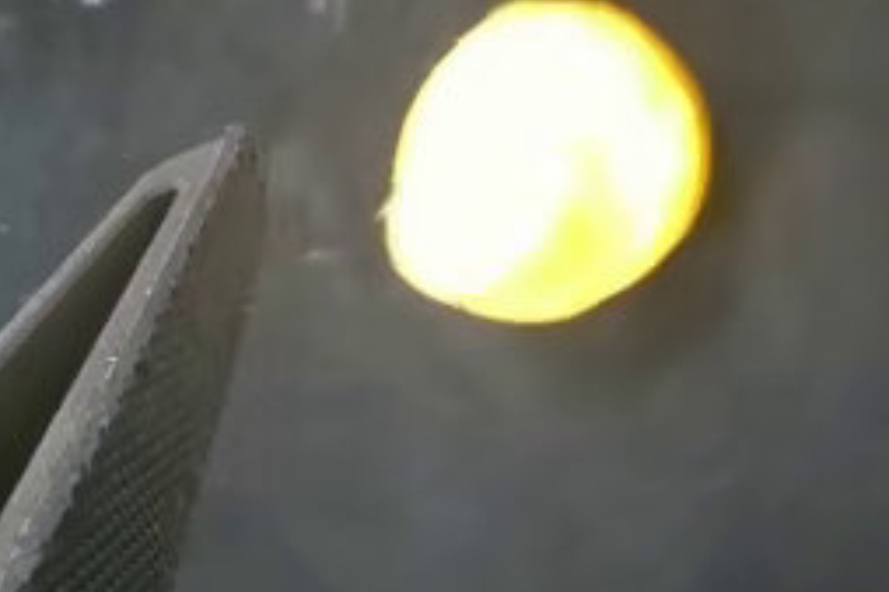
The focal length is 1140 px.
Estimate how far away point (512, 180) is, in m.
0.23
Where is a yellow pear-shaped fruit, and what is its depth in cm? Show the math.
Position in the image: (547, 190)
Edges: (501, 318), (605, 6)
Size in pixels = sqrt((605 - 501)**2 + (318 - 6)**2) = 329 px
Physical size ~ 7.1 cm
Depth = focal length * physical size / size in pixels = 1140 * 7.1 / 329 = 24.6 cm
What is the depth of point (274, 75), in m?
0.30
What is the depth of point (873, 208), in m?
0.28
